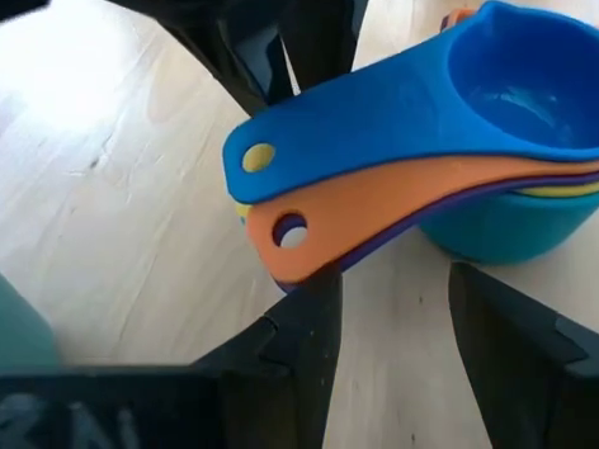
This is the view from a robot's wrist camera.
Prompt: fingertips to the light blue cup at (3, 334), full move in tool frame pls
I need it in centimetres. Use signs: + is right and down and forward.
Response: -10.2, 0.8, -0.9

